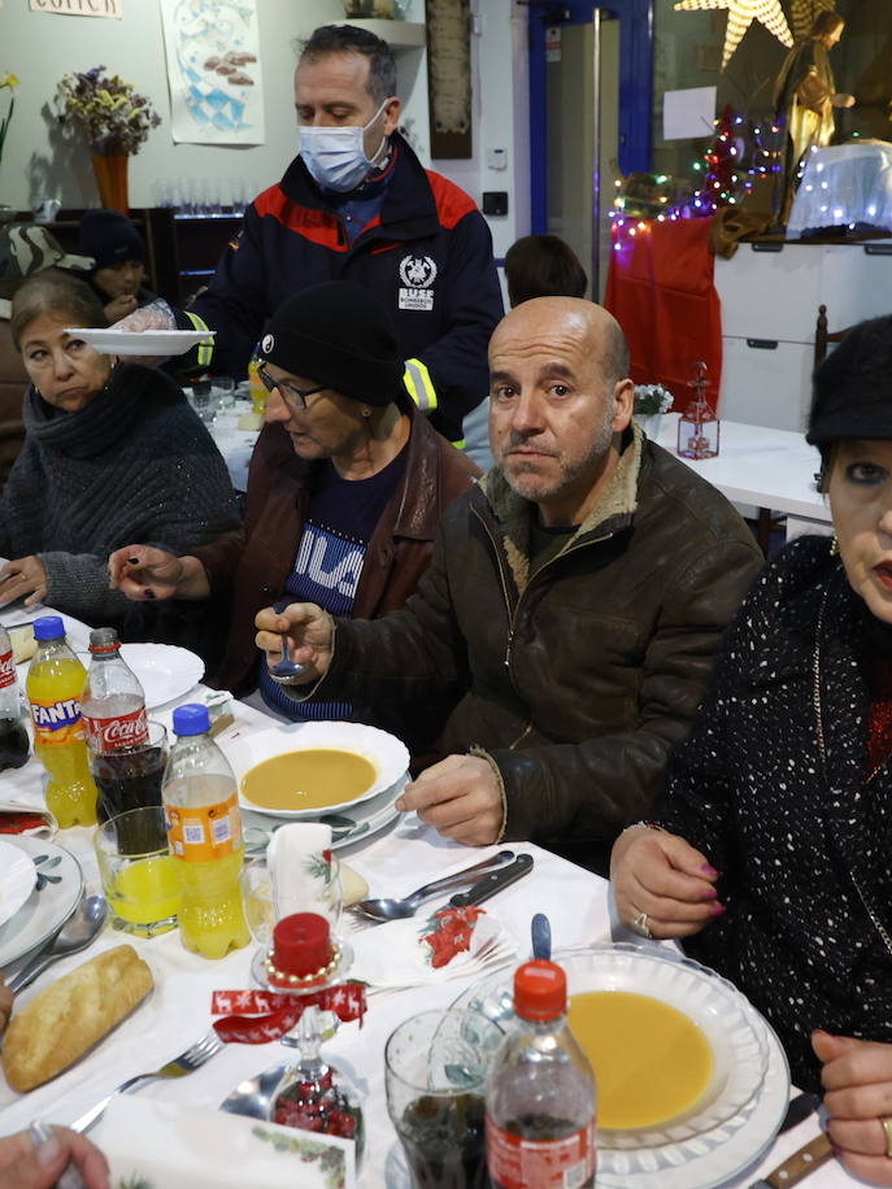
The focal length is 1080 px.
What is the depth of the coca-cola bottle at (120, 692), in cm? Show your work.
Edges: (98, 628), (122, 753)
Physical size ≈ 17.6 cm
Apparent size = √((122 − 98)² + (753 − 628)²) = 127 px
Depth = focal length × physical size ÷ apparent size = 1080 × 17.6 ÷ 127 = 149.7 cm
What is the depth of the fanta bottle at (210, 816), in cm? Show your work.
Edges: (189, 702), (215, 959)
Physical size ≈ 30.6 cm
Apparent size = √((215 − 189)² + (959 − 702)²) = 258 px
Depth = focal length × physical size ÷ apparent size = 1080 × 30.6 ÷ 258 = 128.1 cm
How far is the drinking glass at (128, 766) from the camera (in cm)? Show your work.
Edges: (161, 726), (102, 821)
Physical size ≈ 15.8 cm
Apparent size = √((161 − 102)² + (821 − 726)²) = 112 px
Depth = focal length × physical size ÷ apparent size = 1080 × 15.8 ÷ 112 = 152.4 cm
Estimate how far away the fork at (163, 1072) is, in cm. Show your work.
Edges: (72, 1128), (221, 1040)
Physical size ≈ 17.7 cm
Apparent size = √((221 − 72)² + (1128 − 1040)²) = 173 px
Depth = focal length × physical size ÷ apparent size = 1080 × 17.7 ÷ 173 = 110.5 cm
